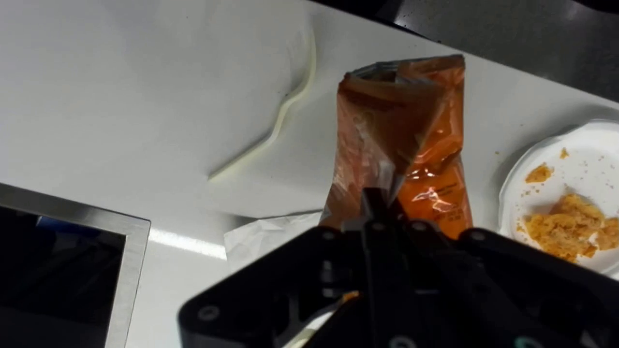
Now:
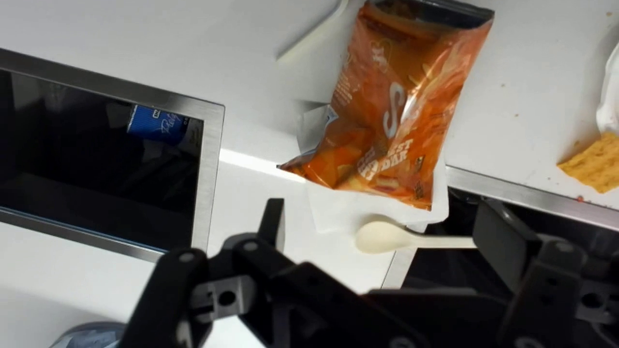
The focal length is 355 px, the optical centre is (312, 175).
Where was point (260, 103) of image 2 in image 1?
[190, 219]
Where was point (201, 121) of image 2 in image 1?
[122, 235]
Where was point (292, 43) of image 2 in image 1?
[225, 164]
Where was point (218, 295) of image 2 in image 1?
on the gripper
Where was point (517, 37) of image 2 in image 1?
hidden
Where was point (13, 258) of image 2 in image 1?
out of view
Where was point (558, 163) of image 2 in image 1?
hidden
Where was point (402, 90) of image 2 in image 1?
moved
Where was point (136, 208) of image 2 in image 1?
[35, 323]
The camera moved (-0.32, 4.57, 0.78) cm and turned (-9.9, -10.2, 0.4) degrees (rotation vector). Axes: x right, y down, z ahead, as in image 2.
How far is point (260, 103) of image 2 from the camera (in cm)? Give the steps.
Match in image 1: (190, 219)
Lens distortion: small
Without the rotation = (190, 219) rotated by (9.9, 10.2, -0.4) degrees = (258, 157)
Parallax in y = 157 - 103 = 54 px
Pixels from centre = 157 - 175 = -18 px
Depth = (focal length * move down - pixels from centre * move ahead) / parallax = (355 * 4.57 - (-18) * 0.78) / 54 = (1622.35 - (-14.04)) / 54 = 1636.39 / 54 = 30.3 cm
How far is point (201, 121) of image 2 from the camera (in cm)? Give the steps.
Match in image 1: (122, 235)
Lens distortion: small
Without the rotation = (122, 235) rotated by (9.9, 10.2, -0.4) degrees = (199, 172)
Parallax in y = 172 - 121 = 51 px
Pixels from centre = 172 - 175 = -3 px
Depth = (focal length * move down - pixels from centre * move ahead) / parallax = (355 * 4.57 - (-3) * 0.78) / 51 = (1622.35 - (-2.34)) / 51 = 1624.69 / 51 = 31.9 cm
